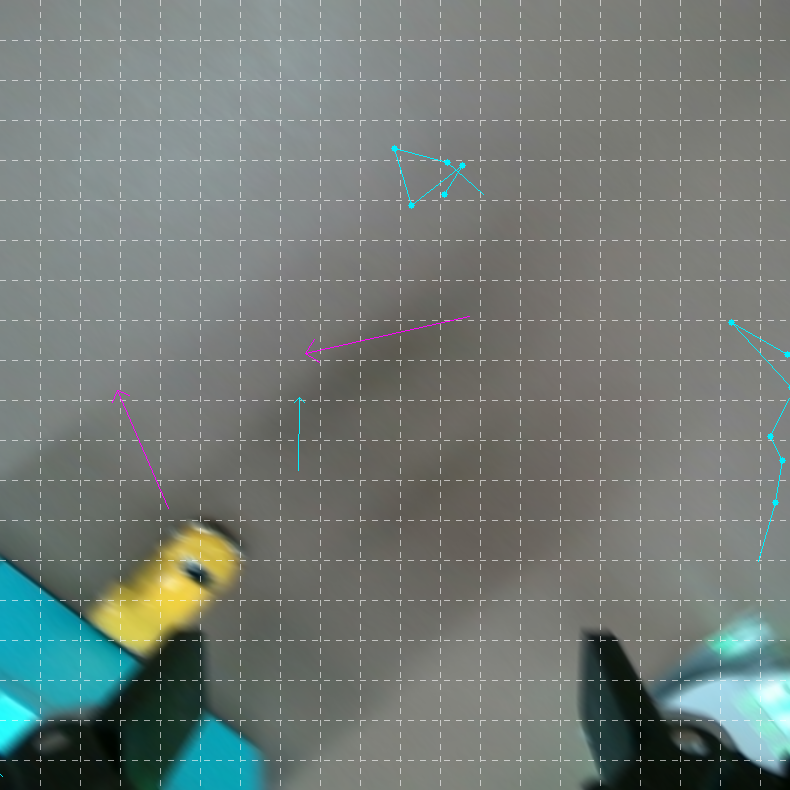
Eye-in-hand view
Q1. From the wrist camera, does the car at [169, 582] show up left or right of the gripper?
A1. left

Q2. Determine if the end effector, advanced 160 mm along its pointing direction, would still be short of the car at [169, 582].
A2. yep

